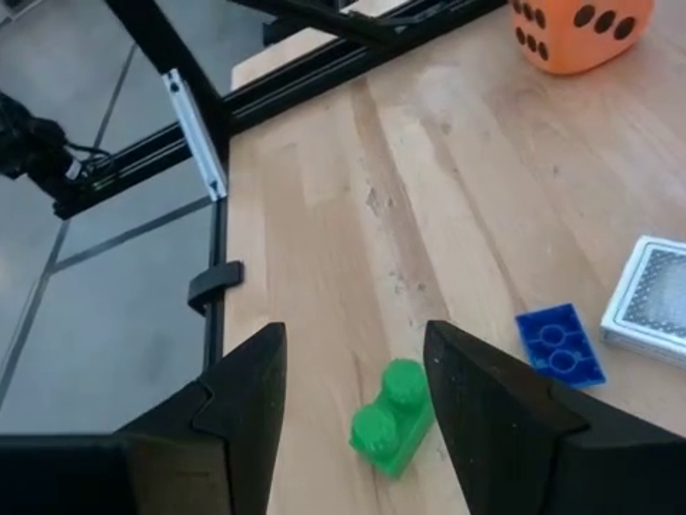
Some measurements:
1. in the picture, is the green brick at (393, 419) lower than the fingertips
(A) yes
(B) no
(A)
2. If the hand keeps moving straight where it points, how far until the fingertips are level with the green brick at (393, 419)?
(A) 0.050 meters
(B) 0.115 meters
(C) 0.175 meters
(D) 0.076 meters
(B)
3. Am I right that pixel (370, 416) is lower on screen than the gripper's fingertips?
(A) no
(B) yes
(B)
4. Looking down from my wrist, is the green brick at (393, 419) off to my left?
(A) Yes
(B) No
(B)
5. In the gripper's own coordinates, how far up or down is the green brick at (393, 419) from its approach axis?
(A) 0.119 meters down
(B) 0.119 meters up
(A)
